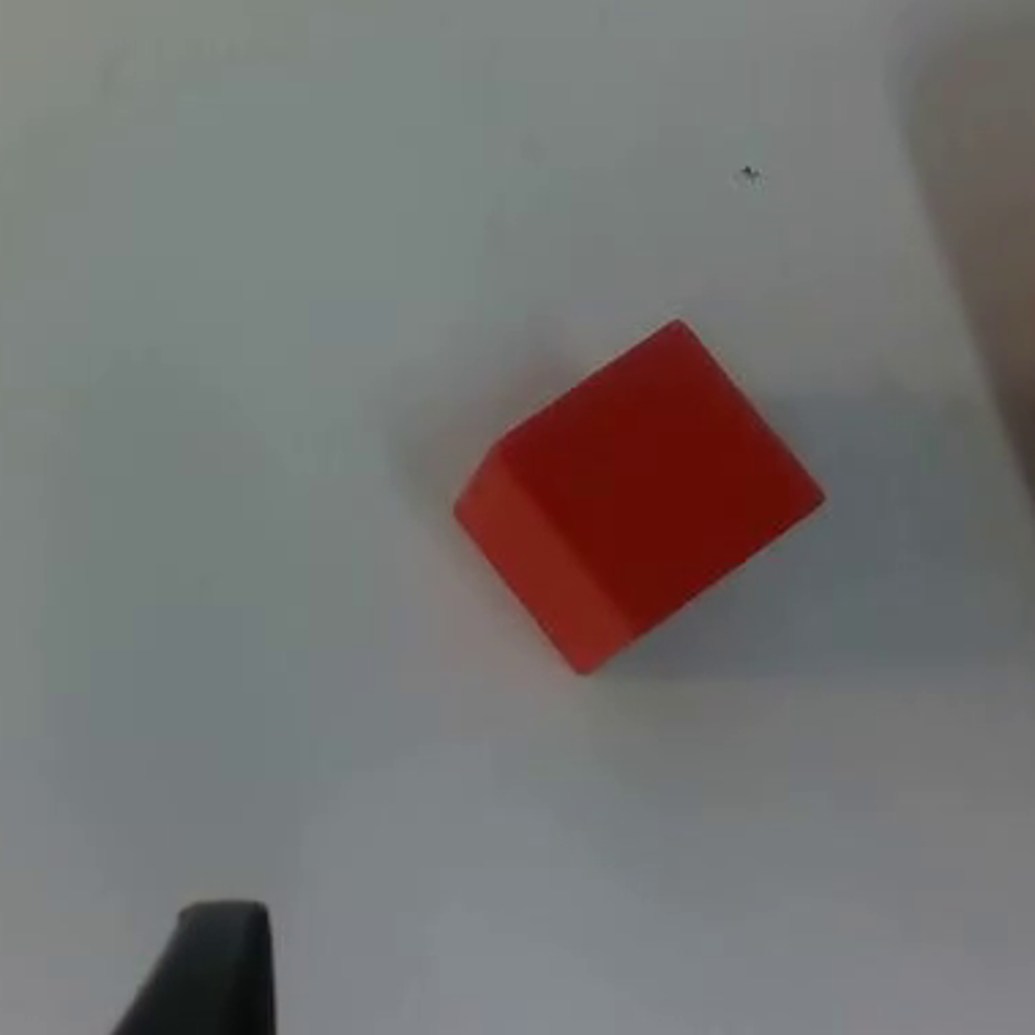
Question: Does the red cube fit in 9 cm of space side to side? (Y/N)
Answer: Y

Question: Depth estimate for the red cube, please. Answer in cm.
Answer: 33.0 cm

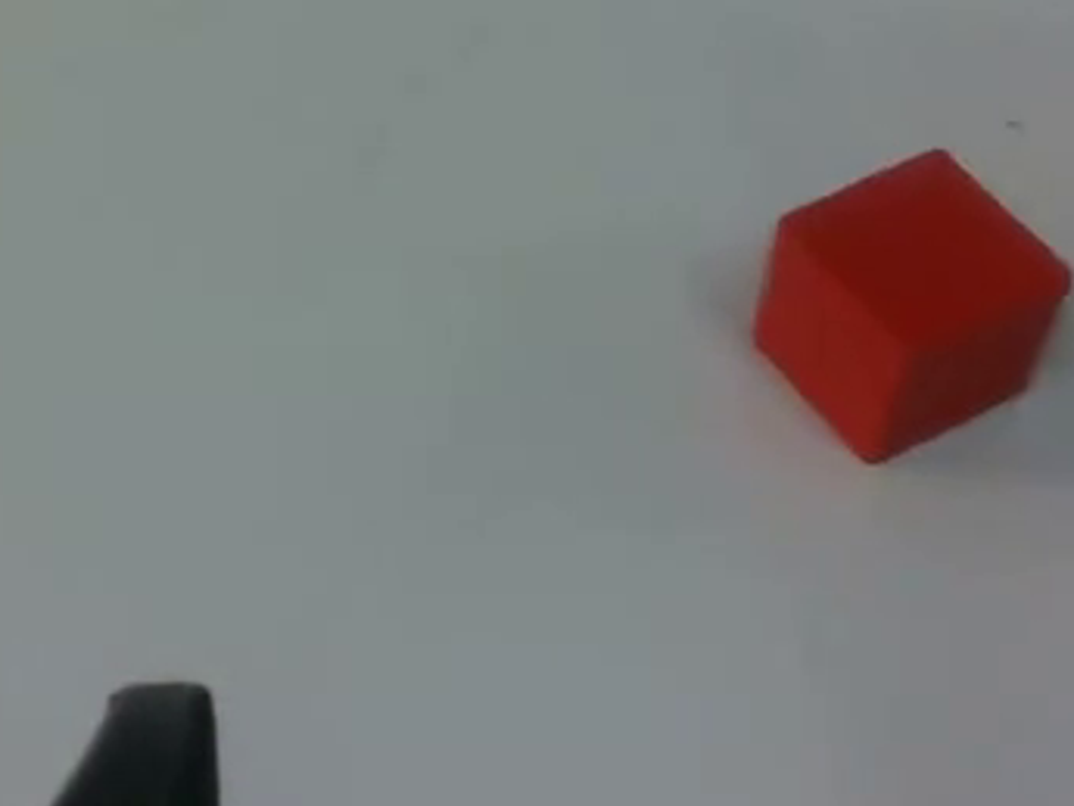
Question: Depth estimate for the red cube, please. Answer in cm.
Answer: 44.4 cm

